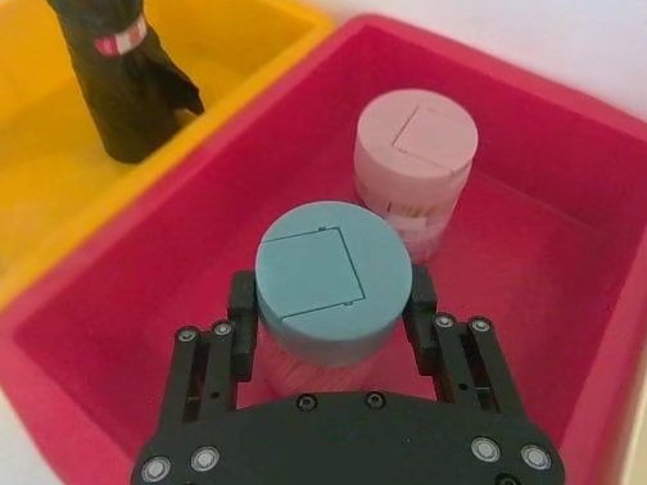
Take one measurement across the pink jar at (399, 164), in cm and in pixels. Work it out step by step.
True size ≈ 4.7 cm
Edge pixels: (355, 145), (461, 192)
Apparent size = √((461 − 355)² + (192 − 145)²) = 116 px
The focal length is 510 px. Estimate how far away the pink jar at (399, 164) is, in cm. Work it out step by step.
Depth = focal length × true size / apparent size = 510 × 4.7 / 116 = 20.7 cm
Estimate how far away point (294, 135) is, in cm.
26.4
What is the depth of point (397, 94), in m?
0.219
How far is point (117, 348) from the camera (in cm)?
22.2
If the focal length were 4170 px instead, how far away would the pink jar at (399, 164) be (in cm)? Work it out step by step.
Depth = focal length × true size / apparent size = 4170 × 4.7 / 116 = 169.0 cm
